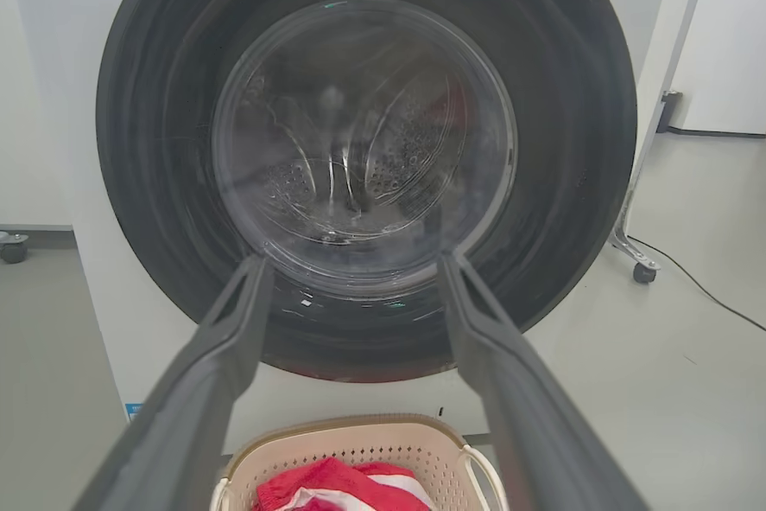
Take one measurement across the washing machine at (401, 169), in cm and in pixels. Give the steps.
Actual span ≈ 50.8 cm
Edges: (61, 169), (629, 169)
Span in the image = 629 - 61 = 568 px
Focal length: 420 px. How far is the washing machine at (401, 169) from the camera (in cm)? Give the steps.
Distance from the camera = focal length * actual span / span in the image = 420 * 50.8 / 568 = 37.6 cm
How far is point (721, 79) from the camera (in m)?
2.544
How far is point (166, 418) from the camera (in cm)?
6.3
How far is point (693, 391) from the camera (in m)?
0.759
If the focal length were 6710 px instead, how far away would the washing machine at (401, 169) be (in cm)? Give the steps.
Distance from the camera = focal length * actual span / span in the image = 6710 * 50.8 / 568 = 600.1 cm
